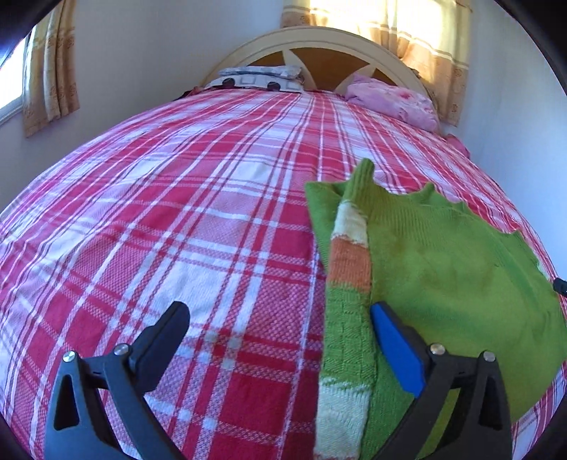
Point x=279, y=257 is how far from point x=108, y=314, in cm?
13.1 centimetres

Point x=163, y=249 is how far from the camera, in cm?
15.1 centimetres

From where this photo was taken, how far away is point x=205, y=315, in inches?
4.7 inches

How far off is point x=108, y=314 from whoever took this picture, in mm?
106 millimetres

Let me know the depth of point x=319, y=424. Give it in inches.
2.8 inches

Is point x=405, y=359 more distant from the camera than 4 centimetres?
yes

